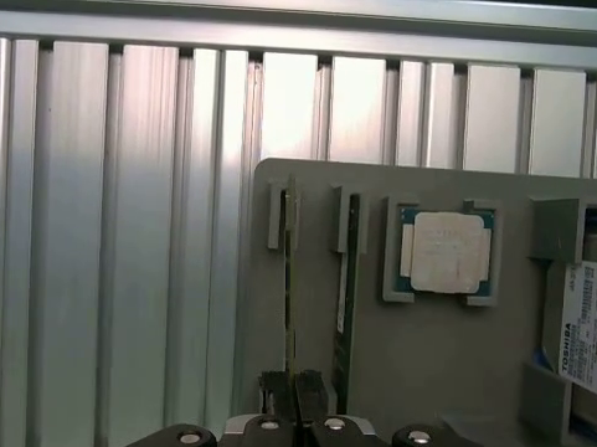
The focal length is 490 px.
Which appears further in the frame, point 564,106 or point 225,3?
point 564,106

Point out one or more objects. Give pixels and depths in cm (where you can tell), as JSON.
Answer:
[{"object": "processor chip", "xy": [446, 250], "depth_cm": 26.9}, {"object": "grey holder", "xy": [427, 353], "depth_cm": 28.1}, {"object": "ram", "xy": [291, 291]}]

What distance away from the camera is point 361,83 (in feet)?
0.94

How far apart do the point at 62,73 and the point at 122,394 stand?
7.36 inches

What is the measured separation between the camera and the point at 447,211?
0.917 ft

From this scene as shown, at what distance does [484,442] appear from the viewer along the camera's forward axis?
258 mm

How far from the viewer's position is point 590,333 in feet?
0.80

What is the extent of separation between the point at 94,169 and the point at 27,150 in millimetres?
40

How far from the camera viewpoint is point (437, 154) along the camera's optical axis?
29.0cm

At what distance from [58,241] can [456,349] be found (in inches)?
9.25

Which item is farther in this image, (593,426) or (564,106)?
(564,106)

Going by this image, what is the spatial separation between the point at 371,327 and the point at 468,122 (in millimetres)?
131

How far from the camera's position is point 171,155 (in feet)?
0.91

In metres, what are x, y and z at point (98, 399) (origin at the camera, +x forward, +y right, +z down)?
(0.272, -0.116, 0.102)

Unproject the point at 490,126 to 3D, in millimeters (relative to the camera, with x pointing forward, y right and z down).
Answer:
(294, 112, -57)

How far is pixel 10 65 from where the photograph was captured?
0.878ft

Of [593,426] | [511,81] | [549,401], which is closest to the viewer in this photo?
[593,426]

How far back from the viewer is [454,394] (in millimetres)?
283
